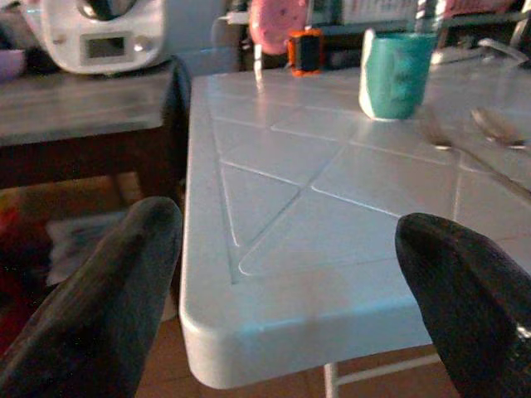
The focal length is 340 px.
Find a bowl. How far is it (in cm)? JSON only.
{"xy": [12, 58], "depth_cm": 85.0}
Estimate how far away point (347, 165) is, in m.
0.305
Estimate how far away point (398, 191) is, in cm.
25.8
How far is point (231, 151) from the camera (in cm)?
35.7
